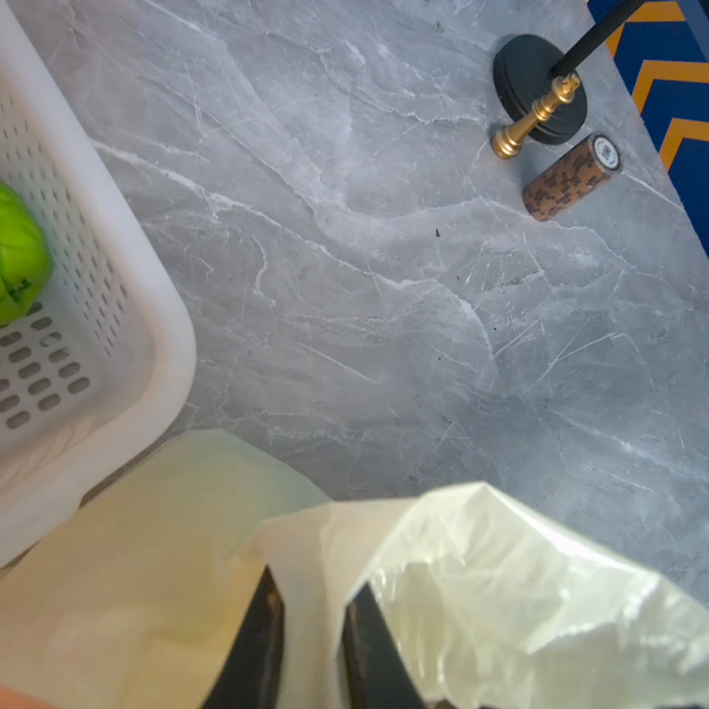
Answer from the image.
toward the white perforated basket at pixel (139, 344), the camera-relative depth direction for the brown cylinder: closer
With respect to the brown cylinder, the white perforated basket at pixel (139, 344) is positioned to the left in the frame.
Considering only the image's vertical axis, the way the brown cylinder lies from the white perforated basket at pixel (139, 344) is up.
